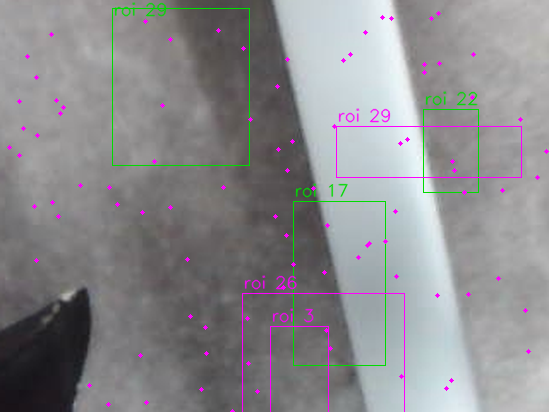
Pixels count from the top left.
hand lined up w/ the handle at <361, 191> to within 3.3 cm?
yes
